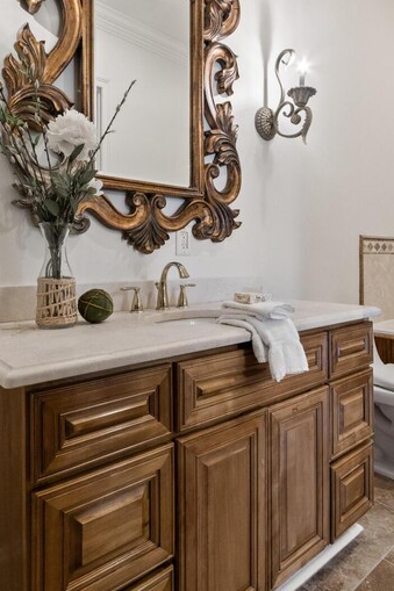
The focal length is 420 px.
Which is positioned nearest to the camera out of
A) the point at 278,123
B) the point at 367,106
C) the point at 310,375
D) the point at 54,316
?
the point at 54,316

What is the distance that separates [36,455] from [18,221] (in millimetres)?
750

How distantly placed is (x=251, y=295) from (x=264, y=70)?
121 centimetres

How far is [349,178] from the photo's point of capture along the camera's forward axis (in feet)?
8.18

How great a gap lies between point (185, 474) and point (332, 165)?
195 centimetres

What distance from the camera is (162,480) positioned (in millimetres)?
960

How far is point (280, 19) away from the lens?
6.50ft

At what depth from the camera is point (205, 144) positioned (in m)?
1.69

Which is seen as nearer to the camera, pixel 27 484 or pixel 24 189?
pixel 27 484

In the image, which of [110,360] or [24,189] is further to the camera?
[24,189]

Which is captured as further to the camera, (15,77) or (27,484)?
(15,77)

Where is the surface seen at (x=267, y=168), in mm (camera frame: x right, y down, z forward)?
(340, -617, 1980)

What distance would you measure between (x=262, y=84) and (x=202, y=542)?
1835 mm

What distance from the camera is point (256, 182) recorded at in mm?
1938

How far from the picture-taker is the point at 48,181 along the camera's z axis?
126 centimetres

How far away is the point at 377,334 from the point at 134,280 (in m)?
1.75

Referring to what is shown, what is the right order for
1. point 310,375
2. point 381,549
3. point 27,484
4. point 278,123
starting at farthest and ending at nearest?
point 278,123 → point 381,549 → point 310,375 → point 27,484

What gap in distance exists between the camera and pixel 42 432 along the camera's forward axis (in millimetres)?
773

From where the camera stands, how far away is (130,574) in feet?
2.99

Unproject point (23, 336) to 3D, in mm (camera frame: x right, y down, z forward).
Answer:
(-419, 92, 1036)

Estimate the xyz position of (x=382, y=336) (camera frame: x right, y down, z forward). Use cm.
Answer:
(114, 23, 262)

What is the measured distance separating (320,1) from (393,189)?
1320 mm

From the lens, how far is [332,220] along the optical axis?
2.39 meters
